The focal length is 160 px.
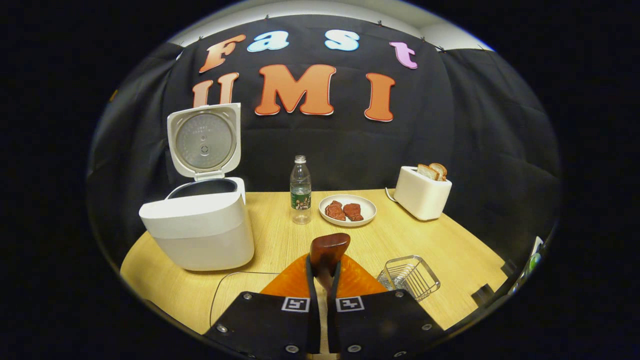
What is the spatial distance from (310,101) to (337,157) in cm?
33.3

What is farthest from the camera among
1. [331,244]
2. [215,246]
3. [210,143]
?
[210,143]

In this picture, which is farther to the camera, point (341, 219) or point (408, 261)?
point (341, 219)

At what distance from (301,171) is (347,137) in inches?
15.93

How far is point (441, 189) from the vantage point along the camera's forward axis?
41.4cm

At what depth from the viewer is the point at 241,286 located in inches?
9.03

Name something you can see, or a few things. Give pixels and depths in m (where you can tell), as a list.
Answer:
- thin cable [217,287]
- wire chopstick holder [411,276]
- wooden spoon [328,247]: 0.104 m
- clear water bottle [300,190]
- white toaster [422,192]: 0.451 m
- cooker [200,235]: 0.199 m

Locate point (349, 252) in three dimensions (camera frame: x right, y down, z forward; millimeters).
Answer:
(71, 194, 359)

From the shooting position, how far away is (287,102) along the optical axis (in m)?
0.64

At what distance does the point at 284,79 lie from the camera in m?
0.58

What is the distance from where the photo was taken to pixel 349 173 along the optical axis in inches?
31.59

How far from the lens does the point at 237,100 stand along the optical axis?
60.1 cm

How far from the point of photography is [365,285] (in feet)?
0.27

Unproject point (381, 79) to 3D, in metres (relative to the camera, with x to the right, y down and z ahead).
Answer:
(0.313, -0.618, 0.613)

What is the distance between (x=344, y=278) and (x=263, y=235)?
0.38 metres

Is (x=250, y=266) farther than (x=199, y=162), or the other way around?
(x=199, y=162)

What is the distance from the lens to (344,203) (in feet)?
2.02

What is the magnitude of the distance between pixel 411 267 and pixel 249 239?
0.37 meters
